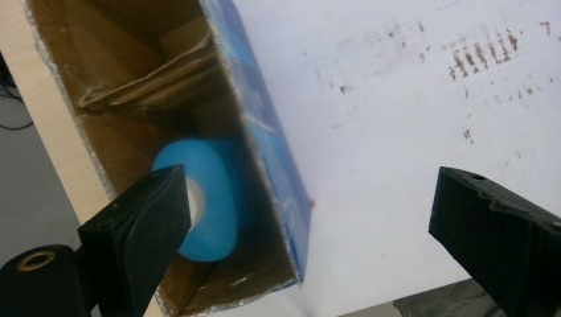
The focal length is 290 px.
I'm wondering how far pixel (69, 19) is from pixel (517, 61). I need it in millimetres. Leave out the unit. 409
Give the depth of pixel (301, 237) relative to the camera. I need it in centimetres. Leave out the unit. 20.4
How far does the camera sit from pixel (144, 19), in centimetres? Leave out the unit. 27.9
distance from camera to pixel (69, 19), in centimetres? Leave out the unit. 20.0
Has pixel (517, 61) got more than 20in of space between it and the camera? no
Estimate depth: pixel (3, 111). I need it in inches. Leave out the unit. 43.1
